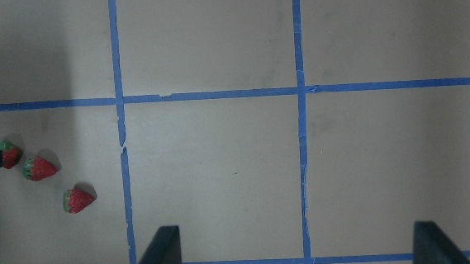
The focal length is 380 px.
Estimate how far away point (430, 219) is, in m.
0.53
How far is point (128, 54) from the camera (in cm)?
51.2
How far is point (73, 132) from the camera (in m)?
0.52
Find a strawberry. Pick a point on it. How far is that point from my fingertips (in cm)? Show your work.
Where the fingertips would meet: at (294, 233), depth ≈ 16.0 cm
Strawberry: at (76, 200), depth ≈ 50.7 cm
Ahead = object depth - fingertip depth = 50.7 - 16.0 = 34.7 cm
Right of the fingertips ≈ -26.3 cm
Down from the fingertips ≈ 8.2 cm
Distance = √(ahead² + right² + down²) = √(34.7² + (-26.3)² + 8.2²) = 44.3 cm
